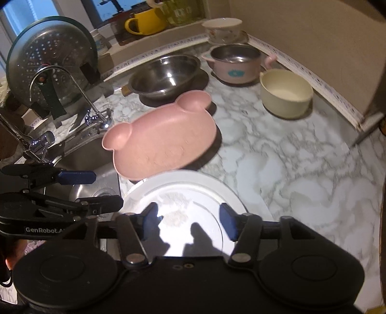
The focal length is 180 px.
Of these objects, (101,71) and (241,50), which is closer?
(241,50)

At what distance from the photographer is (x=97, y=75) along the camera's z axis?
437 millimetres

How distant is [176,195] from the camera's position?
0.260m

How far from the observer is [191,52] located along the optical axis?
19.56 inches

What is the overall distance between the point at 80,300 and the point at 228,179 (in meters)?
0.262

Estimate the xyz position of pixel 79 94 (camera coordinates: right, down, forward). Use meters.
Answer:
(-0.343, -0.215, 0.461)

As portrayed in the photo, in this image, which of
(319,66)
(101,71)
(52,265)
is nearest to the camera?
(52,265)

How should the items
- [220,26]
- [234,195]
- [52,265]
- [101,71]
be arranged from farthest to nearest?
[101,71] → [220,26] → [234,195] → [52,265]

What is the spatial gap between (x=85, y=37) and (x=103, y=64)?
0.113 meters

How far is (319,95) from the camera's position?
27.4 cm

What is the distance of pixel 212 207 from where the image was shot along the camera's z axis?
9.76 inches

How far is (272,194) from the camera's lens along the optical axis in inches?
9.76

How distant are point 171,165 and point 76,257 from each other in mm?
262

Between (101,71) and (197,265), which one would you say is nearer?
(197,265)

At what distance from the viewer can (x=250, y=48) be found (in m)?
0.374

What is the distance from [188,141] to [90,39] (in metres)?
0.386

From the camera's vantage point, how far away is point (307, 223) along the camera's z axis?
210mm

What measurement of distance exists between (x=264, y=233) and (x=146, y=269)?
0.179ft

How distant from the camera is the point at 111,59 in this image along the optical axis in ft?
1.436

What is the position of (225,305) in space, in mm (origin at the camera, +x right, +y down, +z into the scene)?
(10, 38, 36)

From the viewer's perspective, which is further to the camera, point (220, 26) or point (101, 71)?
point (101, 71)

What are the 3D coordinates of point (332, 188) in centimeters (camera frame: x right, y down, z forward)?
(23.5, 4.1, 22.5)

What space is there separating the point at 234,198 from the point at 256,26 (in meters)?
0.454
